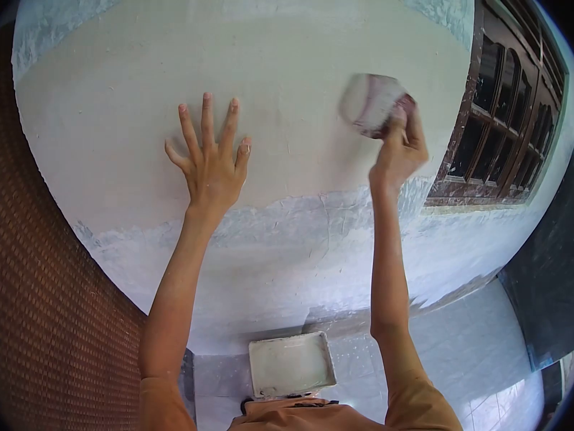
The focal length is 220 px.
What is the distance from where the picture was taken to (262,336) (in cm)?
103.4

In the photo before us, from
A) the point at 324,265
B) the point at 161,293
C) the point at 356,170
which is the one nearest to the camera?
the point at 161,293

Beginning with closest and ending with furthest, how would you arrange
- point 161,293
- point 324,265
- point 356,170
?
point 161,293 < point 356,170 < point 324,265

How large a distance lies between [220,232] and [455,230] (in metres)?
0.759

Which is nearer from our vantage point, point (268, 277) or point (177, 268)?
point (177, 268)

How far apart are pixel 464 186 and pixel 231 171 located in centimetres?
67.0

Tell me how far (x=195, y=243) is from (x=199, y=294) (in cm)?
45.8

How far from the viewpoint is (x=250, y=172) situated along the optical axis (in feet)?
1.199

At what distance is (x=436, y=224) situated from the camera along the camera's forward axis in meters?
0.559

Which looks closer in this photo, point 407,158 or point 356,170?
point 407,158

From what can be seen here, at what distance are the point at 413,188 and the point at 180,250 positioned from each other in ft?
1.576

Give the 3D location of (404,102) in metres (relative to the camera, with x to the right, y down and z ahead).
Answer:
(0.167, -0.159, 0.248)

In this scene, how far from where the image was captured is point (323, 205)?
0.444m

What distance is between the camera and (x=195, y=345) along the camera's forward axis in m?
1.086

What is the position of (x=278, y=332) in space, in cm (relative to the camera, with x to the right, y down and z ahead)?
(-3.8, 62.0, 104.9)

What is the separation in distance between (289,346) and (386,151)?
93.2 cm

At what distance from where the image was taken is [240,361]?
1.177m

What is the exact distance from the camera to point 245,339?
1.034 metres

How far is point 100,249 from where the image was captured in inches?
16.96

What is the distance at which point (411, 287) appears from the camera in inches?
34.83

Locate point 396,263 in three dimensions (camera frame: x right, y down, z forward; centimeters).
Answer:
(16.1, 6.9, 29.0)

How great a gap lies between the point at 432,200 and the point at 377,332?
417 millimetres
